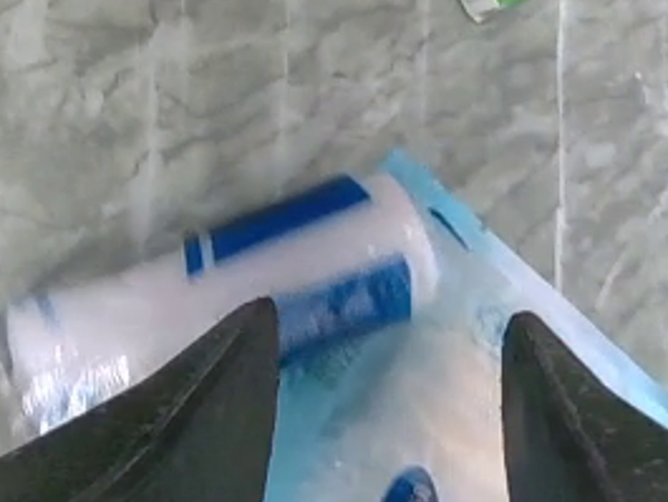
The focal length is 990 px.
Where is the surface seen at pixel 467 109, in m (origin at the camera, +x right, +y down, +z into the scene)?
(0.032, -0.034, 0.234)

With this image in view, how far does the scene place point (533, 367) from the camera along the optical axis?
0.114 meters

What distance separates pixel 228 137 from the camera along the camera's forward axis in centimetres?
21.2

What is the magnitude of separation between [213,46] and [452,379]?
90mm

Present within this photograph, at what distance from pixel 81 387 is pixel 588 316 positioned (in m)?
0.132

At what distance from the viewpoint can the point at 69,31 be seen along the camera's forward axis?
202mm

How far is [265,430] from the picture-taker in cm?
14.1

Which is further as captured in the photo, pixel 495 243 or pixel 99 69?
pixel 495 243

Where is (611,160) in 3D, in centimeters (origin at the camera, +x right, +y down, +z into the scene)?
(7.3, -2.4, 25.4)

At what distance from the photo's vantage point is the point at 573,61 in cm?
24.9

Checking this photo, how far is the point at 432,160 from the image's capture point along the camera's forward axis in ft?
0.753

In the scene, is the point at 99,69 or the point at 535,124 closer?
the point at 99,69

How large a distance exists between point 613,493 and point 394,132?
0.155 metres

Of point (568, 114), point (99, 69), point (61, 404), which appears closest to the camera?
point (61, 404)

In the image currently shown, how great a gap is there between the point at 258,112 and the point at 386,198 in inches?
1.41

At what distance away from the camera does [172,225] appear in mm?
209

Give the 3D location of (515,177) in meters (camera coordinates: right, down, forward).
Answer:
(0.045, -0.018, 0.242)

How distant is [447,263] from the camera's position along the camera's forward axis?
21.8 cm

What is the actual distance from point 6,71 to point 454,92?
99mm

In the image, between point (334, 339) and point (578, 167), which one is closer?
point (334, 339)

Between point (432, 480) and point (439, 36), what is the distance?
4.03 inches

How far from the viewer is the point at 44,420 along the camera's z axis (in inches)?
7.01

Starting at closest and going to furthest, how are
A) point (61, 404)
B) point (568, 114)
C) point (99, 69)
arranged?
1. point (61, 404)
2. point (99, 69)
3. point (568, 114)
